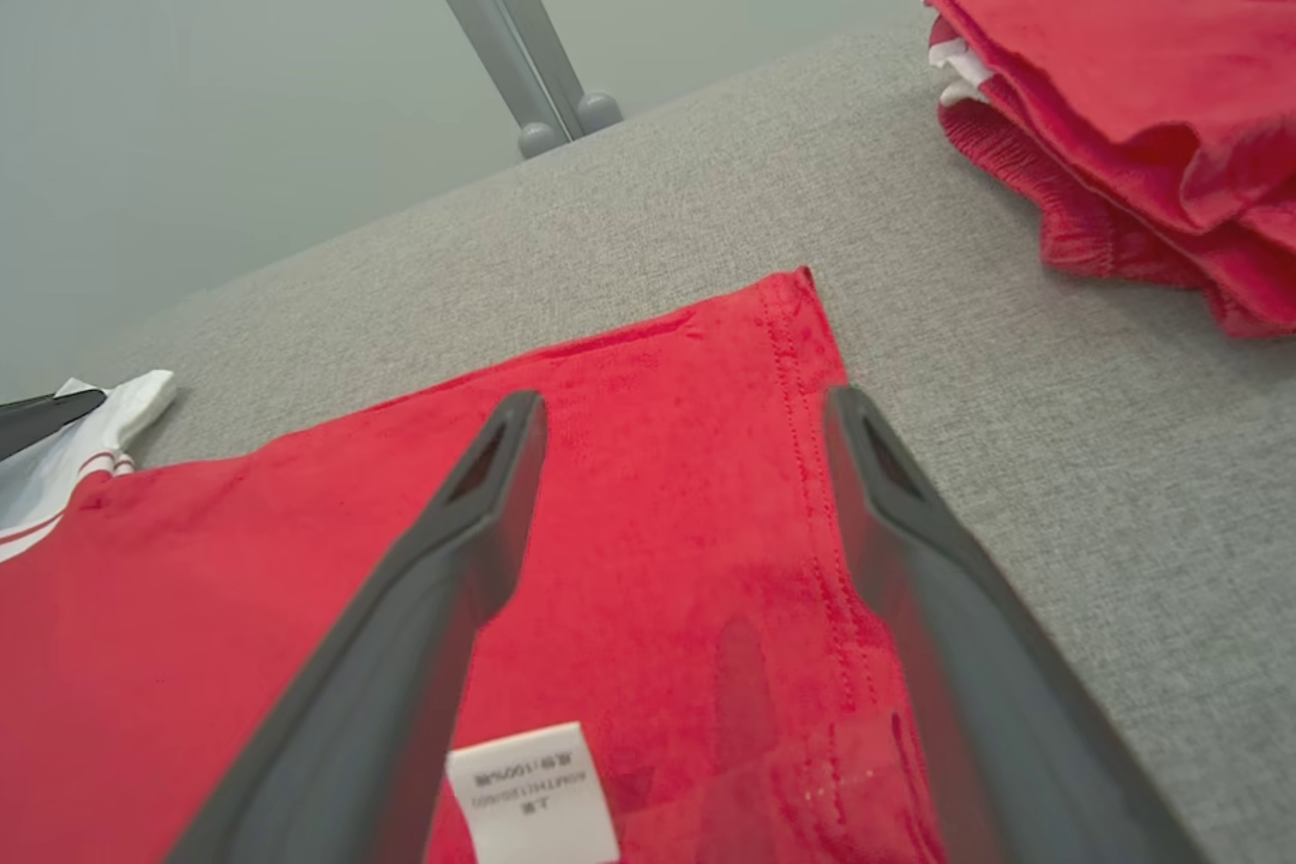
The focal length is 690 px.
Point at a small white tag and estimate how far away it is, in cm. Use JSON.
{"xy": [523, 777], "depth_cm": 12.8}
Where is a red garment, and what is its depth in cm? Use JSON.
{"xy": [40, 706], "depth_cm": 21.1}
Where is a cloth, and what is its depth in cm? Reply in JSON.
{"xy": [1219, 64], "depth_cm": 18.0}
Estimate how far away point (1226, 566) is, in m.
0.138
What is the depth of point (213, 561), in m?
0.226
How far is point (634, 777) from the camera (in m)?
0.143
